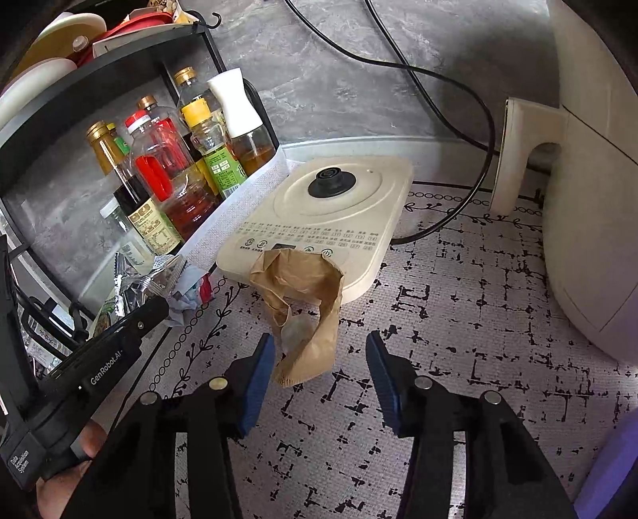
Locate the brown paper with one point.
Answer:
(305,315)

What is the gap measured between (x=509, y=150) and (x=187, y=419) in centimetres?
25.0

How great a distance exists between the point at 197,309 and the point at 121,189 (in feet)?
0.708

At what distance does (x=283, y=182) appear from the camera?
31.6cm

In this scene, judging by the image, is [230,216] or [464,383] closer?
[464,383]

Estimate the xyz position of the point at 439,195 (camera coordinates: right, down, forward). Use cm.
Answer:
(14.2, -9.2, 25.3)

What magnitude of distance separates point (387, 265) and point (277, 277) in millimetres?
104

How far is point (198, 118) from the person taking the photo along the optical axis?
24.3cm

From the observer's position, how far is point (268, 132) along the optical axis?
324mm

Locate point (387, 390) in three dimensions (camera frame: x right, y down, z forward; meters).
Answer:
(0.024, 0.041, 0.077)

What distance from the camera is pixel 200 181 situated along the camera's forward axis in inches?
11.10

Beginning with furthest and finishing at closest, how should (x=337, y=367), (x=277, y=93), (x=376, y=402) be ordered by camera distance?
1. (x=277, y=93)
2. (x=337, y=367)
3. (x=376, y=402)

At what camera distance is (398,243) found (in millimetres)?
215

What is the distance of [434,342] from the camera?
0.496 ft

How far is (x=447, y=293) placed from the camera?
17.2 centimetres

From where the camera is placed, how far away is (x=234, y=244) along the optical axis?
0.249m

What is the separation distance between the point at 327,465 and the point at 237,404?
0.313ft

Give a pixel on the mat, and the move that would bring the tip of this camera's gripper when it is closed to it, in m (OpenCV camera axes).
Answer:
(459, 339), offset (0.096, 0.009, 0.016)

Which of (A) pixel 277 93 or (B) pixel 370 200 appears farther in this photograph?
(A) pixel 277 93
